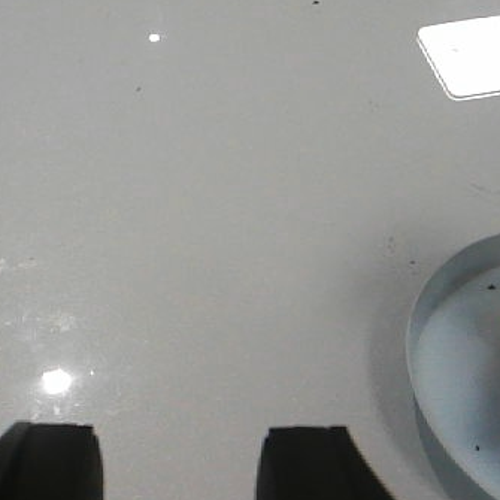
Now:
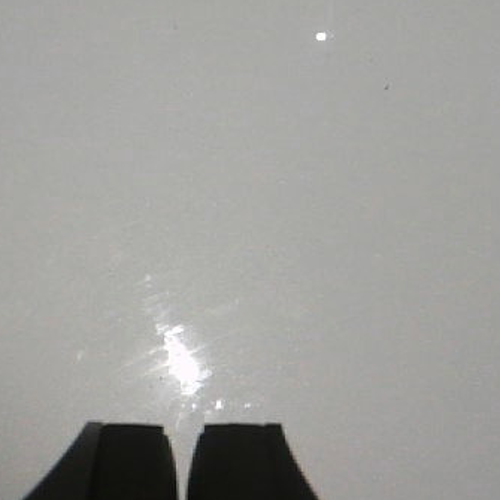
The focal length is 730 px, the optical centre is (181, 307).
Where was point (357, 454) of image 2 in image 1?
[124, 449]
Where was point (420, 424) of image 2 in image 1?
[182, 409]
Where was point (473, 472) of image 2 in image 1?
[233, 447]
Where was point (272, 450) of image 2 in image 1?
on the gripper
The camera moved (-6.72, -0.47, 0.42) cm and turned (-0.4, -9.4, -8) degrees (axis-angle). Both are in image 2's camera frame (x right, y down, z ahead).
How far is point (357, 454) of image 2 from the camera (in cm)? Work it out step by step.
Match in image 1: (124, 449)
Lens distortion: small
Corrected for the turn = (124, 449) rotated by (0.4, 9.4, 8) degrees = (225, 443)
Parallax in x = 225 − 357 = -132 px
Pixels from centre = 225 − 181 = 44 px
Depth = (focal length × move right − pixels from centre × move ahead) ÷ parallax = (730 × (-6.72) − 44 × 0.42) ÷ (-132) = (-4905.6 − 18.48) ÷ (-132) = -4924.08 ÷ (-132) = 37.3 cm
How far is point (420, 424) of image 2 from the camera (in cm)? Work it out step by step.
Match in image 1: (182, 409)
Lens distortion: small
Corrected for the turn = (182, 409) rotated by (0.4, 9.4, 8) degrees = (288, 413)
Parallax in x = 288 − 420 = -132 px
Pixels from centre = 288 − 181 = 107 px
Depth = (focal length × move right − pixels from centre × move ahead) ÷ parallax = (730 × (-6.72) − 107 × 0.42) ÷ (-132) = (-4905.6 − 44.94) ÷ (-132) = -4950.54 ÷ (-132) = 37.5 cm
